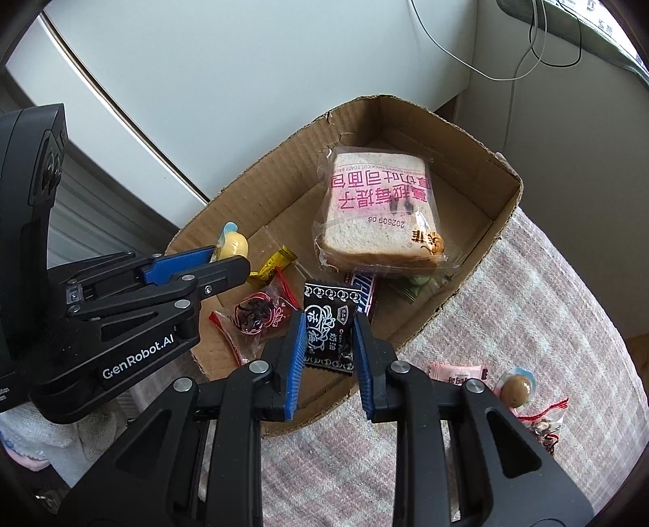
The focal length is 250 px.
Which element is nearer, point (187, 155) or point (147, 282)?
point (147, 282)

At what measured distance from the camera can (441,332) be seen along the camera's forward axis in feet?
0.570

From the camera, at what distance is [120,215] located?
274mm

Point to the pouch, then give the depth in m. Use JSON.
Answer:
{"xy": [231, 243], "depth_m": 0.150}

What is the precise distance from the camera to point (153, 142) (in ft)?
0.508

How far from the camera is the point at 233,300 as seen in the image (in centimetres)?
21.4

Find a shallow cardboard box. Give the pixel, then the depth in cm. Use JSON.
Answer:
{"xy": [284, 146], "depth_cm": 19.7}

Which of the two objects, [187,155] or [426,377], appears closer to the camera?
[426,377]

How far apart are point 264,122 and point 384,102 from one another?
12.1cm

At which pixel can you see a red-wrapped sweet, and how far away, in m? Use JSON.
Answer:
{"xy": [256, 314], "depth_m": 0.165}

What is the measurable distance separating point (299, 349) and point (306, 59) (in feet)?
0.837

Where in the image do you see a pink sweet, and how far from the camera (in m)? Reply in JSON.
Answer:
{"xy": [456, 375], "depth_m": 0.154}

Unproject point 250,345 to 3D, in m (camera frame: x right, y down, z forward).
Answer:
(-0.058, 0.068, 0.177)

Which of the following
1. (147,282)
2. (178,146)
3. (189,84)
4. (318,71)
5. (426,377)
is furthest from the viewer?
(318,71)

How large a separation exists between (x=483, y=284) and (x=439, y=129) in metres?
0.137

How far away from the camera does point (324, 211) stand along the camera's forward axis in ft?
0.582

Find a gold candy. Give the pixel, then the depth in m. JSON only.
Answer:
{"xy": [274, 264], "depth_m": 0.192}

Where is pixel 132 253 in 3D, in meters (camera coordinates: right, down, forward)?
(-0.134, -0.002, 0.135)

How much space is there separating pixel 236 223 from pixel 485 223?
22.6cm

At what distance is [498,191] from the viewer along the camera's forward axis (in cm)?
16.4

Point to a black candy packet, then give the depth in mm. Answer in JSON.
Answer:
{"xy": [329, 324], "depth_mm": 114}

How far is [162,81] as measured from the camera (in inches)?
4.89

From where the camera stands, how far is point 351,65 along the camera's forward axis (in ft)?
0.759
